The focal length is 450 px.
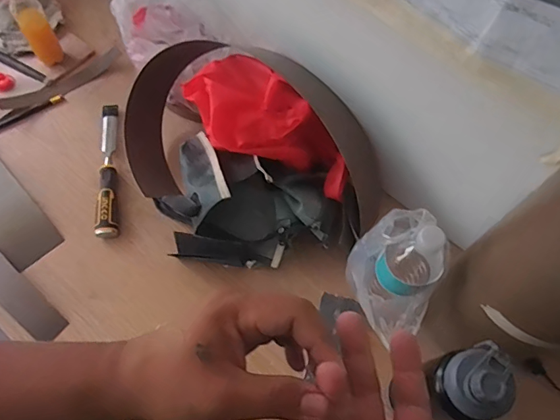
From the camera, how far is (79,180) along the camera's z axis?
2.634ft

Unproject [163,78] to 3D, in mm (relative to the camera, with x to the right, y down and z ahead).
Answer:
(-205, -233, 797)

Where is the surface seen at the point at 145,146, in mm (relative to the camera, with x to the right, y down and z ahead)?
(-242, -114, 812)

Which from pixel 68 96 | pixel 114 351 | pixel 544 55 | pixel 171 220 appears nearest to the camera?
pixel 114 351

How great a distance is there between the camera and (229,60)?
0.706 meters

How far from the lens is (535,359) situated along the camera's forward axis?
0.706 meters

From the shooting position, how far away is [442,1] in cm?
48.5

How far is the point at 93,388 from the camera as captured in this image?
0.254 meters

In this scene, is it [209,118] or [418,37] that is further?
[209,118]

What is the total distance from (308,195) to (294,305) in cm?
47.2

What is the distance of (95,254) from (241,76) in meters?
0.380

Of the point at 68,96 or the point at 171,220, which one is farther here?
the point at 68,96

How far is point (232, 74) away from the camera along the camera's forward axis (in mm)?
702

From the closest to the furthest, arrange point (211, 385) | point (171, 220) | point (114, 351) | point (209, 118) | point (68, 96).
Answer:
point (211, 385) → point (114, 351) → point (209, 118) → point (171, 220) → point (68, 96)

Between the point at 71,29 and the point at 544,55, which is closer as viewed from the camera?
the point at 544,55

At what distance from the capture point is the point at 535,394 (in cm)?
68.3

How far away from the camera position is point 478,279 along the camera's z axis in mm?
545

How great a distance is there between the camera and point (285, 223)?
0.714 m

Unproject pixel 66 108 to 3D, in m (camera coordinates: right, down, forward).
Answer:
(-0.410, -0.195, 0.870)

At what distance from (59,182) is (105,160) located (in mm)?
93

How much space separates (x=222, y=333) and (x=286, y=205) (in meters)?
0.471

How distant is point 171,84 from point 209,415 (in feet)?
2.276

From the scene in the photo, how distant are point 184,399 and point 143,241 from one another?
55.5cm
